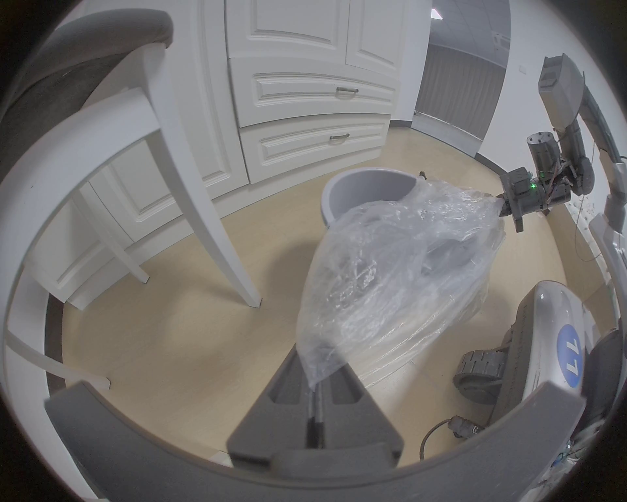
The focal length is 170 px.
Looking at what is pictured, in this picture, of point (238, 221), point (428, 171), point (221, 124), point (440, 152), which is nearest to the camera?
point (221, 124)

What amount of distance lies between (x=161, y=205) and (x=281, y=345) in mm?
472

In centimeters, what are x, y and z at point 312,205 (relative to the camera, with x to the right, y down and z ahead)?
(-0.5, -16.2, 58.1)

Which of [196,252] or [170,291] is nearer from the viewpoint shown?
[170,291]

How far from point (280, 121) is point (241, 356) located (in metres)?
0.612

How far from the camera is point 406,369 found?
274 millimetres

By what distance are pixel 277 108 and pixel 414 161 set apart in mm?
958

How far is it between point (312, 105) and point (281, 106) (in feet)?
0.379

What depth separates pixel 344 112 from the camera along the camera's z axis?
0.516m

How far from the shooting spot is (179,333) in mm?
302

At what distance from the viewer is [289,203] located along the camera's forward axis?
0.585 m

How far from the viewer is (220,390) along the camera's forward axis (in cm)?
24.3

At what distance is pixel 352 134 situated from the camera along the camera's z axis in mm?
639

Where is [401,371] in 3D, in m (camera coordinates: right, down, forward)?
(0.177, 0.241, 0.272)

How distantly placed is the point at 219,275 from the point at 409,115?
2.625m

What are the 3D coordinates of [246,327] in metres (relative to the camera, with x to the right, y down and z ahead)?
(-0.143, 0.162, 0.328)

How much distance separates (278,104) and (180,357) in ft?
2.219

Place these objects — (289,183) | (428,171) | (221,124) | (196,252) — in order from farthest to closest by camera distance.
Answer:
(428,171)
(289,183)
(196,252)
(221,124)

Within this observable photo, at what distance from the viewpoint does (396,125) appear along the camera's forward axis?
159.9 cm

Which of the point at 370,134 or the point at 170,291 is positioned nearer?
the point at 170,291

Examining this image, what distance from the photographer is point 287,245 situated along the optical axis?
1.536 feet

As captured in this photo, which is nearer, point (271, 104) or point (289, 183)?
point (271, 104)

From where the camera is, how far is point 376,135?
0.736 metres
